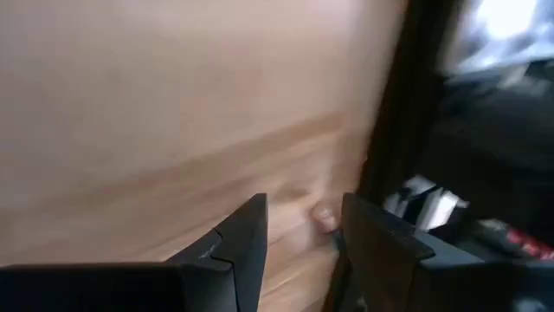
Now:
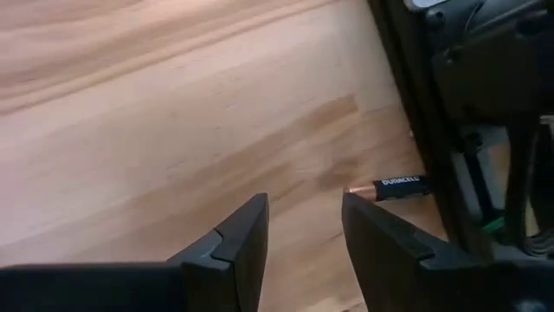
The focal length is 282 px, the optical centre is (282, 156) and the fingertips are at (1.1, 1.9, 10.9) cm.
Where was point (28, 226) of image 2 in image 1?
out of view
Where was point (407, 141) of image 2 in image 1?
[357, 165]
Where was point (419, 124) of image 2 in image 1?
[379, 156]
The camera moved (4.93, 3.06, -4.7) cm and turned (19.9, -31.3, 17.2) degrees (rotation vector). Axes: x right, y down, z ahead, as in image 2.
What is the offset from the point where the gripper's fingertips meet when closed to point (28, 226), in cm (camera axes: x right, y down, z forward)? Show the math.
Match in image 1: out of view, so can't triangulate
Depth by eye ~ 12.0 cm
Right of the camera ~ -11.0 cm
Down from the camera ~ 3.0 cm
Offset = (right, down, depth) - fingertips = (-11.0, 3.0, 12.0) - (1.1, 1.9, 10.9) = (-12.1, 1.1, 1.1) cm
Between the fingers? no
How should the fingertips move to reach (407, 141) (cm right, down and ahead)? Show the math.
Match in image 1: (357, 165)
Lens distortion: small
Without the rotation = (357, 165) rotated by (-19.9, 31.3, -17.2) degrees = (609, 228)
Shift in x = 609 - 407 = 202 px
Pixels from centre = 609 - 282 = 327 px
Depth = (focal length * move right - pixels from centre * move ahead) / shift = (282 * 4.93 - 327 * (-4.7)) / 202 = (1390.26 - (-1536.9)) / 202 = 2927.16 / 202 = 14.5 cm
Right of the camera = (x - centre x) * depth / focal length = (407 - 282) * 14.5 / 282 = 6.4 cm
Down from the camera = (y - centre y) * depth / focal length = (141 - 156) * 14.5 / 282 = -0.8 cm
Offset = (right, down, depth) - fingertips = (6.4, -0.8, 14.5) - (1.1, 1.9, 10.9) = (5.3, -2.7, 3.6) cm
Between the fingers? no
